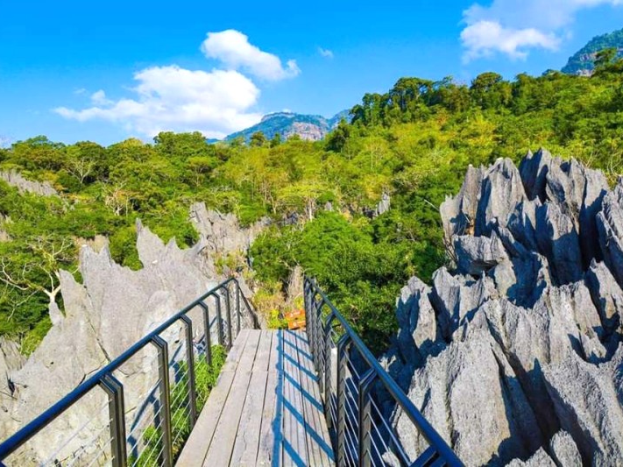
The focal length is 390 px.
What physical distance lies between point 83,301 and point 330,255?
39.4 feet

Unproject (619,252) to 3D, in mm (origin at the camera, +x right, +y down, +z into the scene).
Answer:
(5729, 357, 7291)

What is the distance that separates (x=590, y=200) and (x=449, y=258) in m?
6.20

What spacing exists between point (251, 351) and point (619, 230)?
7427mm

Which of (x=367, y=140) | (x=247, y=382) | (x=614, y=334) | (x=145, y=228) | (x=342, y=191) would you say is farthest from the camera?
(x=367, y=140)

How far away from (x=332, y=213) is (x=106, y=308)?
59.5 ft

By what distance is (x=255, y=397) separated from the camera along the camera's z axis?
11.3 ft

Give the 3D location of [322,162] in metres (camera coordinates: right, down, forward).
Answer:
(1.31, -8.31, 45.34)

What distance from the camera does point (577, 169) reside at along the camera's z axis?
423 inches

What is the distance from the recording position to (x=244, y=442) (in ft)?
9.05

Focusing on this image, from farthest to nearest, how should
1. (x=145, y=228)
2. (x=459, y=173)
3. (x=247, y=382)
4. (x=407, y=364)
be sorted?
1. (x=459, y=173)
2. (x=145, y=228)
3. (x=407, y=364)
4. (x=247, y=382)

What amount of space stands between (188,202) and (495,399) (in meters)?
31.4

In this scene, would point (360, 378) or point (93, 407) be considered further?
point (93, 407)

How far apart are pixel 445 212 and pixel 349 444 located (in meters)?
14.4

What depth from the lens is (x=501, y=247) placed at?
32.1 ft

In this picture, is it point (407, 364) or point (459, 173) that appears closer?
point (407, 364)

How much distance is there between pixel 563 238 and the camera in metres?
8.69

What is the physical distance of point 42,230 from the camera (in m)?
22.7

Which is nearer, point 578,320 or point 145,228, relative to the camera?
point 578,320

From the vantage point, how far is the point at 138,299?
7733mm

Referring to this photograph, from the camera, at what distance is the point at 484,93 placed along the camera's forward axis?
180ft

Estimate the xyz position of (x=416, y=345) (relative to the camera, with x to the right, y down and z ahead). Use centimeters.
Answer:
(203, 217, 754)

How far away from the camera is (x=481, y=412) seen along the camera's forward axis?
4.50 meters
